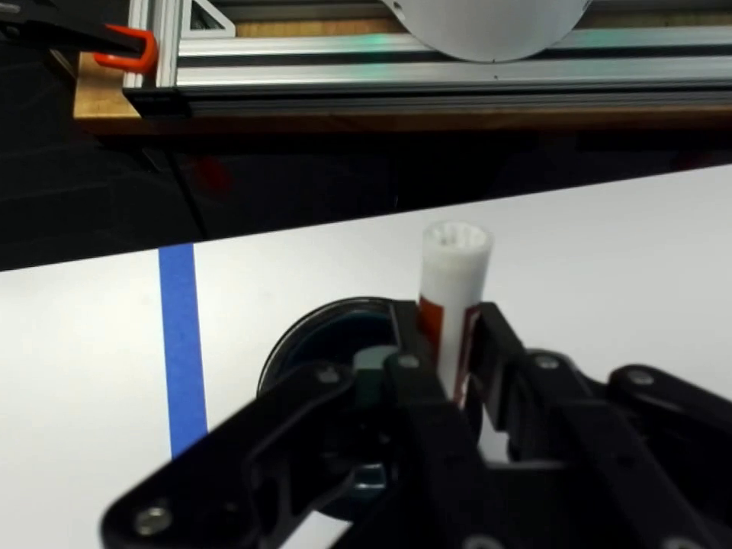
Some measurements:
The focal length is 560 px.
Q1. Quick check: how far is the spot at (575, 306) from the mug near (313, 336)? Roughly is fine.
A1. Straight line: 0.18 m.

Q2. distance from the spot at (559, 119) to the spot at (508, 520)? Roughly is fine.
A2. About 0.39 m, straight-line.

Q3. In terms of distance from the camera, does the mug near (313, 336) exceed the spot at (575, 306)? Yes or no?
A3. no

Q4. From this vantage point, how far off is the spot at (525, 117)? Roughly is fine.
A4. The spot at (525, 117) sits about 0.41 m away.

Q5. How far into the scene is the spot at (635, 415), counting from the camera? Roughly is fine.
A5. Approximately 0.12 m.

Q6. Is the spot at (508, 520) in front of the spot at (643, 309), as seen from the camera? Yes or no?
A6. yes

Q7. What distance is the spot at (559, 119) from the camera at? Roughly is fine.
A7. It's roughly 0.41 m from the lens.

